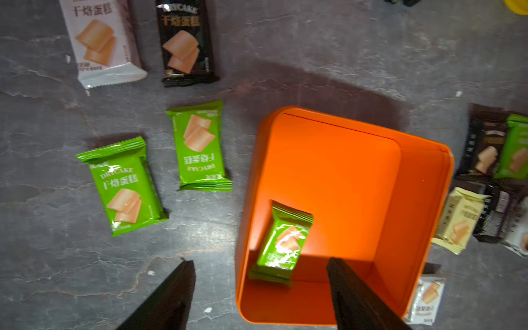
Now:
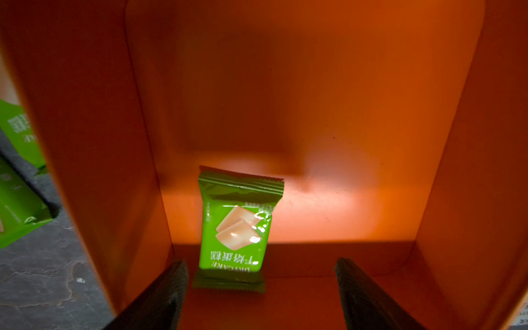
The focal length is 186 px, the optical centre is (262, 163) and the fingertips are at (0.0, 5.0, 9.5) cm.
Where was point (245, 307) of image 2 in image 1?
[281, 294]
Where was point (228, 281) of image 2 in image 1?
[271, 276]
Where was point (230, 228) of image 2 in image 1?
[284, 239]
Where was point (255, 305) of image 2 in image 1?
[285, 293]
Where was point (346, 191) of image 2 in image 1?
[342, 229]
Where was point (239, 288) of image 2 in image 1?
[277, 281]
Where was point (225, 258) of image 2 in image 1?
[275, 259]
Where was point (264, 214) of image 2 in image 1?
[304, 232]
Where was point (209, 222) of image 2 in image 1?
[273, 234]
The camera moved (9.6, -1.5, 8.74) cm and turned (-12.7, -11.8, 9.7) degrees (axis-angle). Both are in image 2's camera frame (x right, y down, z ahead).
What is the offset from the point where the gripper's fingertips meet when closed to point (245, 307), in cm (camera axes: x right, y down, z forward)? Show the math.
Match in image 1: (281, 294)
Lens distortion: small
With the camera's turn undone = (281, 294) rotated by (12.7, 11.8, -9.7) degrees = (334, 237)
Disparity in x = 334 − 245 = 89 px
Pixels from centre = 334 − 262 = 72 px
Depth = (focal length × move right − pixels from centre × move ahead) / disparity = (186 × 9.6 − 72 × 8.74) / 89 = (1785.6 − 629.28) / 89 = 1156.32 / 89 = 13.0 cm
Right of the camera ≈ -1.1 cm
Down from the camera ≈ 9.4 cm
From the fingertips = (right, down, depth) − fingertips = (-1.1, 9.4, 13.0) − (0.0, 5.0, 9.5) = (-1.1, 4.4, 3.5) cm
Is that point where the fingertips would close? no
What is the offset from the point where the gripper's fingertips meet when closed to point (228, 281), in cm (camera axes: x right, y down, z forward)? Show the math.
Match in image 1: (271, 276)
Lens distortion: small
With the camera's turn undone = (271, 276) rotated by (12.7, 11.8, -9.7) degrees = (322, 223)
Disparity in x = 322 − 228 = 94 px
Pixels from centre = 322 − 262 = 60 px
Depth = (focal length × move right − pixels from centre × move ahead) / disparity = (186 × 9.6 − 60 × 8.74) / 94 = (1785.6 − 524.4) / 94 = 1261.2 / 94 = 13.4 cm
Right of the camera ≈ -2.5 cm
Down from the camera ≈ 7.9 cm
From the fingertips = (right, down, depth) − fingertips = (-2.5, 7.9, 13.4) − (0.0, 5.0, 9.5) = (-2.5, 2.9, 3.9) cm
Is that point where the fingertips would close? no
